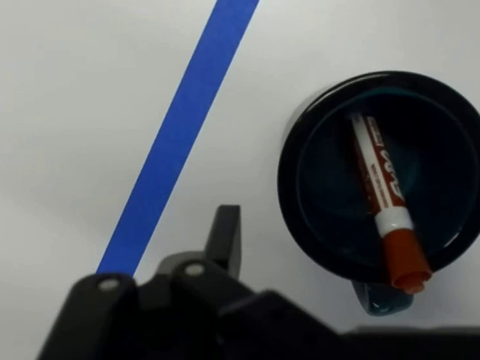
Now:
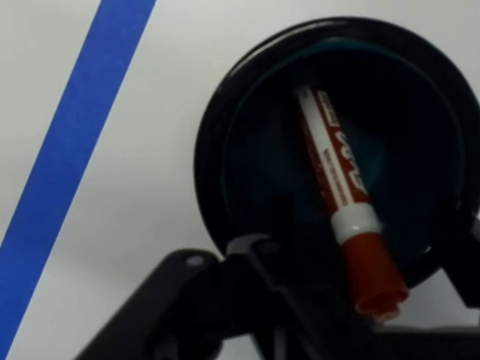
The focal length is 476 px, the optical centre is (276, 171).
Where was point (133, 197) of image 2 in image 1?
[219, 196]
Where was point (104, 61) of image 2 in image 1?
[200, 83]
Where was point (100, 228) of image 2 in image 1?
[191, 221]
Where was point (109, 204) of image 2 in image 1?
[200, 201]
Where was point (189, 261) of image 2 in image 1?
on the gripper
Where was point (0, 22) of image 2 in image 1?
[119, 51]
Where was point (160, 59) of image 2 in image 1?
[246, 81]
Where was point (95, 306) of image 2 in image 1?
hidden
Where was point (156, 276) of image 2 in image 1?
on the gripper
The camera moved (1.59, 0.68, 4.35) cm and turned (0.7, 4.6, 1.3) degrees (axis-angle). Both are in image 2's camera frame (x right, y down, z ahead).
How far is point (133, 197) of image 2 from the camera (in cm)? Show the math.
Match in image 1: (219, 196)
Lens distortion: small
Corrected for the turn = (219, 196) rotated by (-0.7, -4.6, -1.3) degrees = (180, 204)
Parallax in x = 180 - 133 = 47 px
Pixels from centre = 180 - 276 = -96 px
Depth = (focal length · move right - pixels from centre · move ahead) / parallax = (476 · 1.59 - (-96) · 4.35) / 47 = (756.84 - (-417.6)) / 47 = 1174.44 / 47 = 25.0 cm
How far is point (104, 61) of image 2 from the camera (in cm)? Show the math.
Match in image 1: (200, 83)
Lens distortion: small
Corrected for the turn = (200, 83) rotated by (-0.7, -4.6, -1.3) degrees = (158, 90)
Parallax in x = 158 - 104 = 54 px
Pixels from centre = 158 - 276 = -118 px
Depth = (focal length · move right - pixels from centre · move ahead) / parallax = (476 · 1.59 - (-118) · 4.35) / 54 = (756.84 - (-513.3)) / 54 = 1270.14 / 54 = 23.5 cm
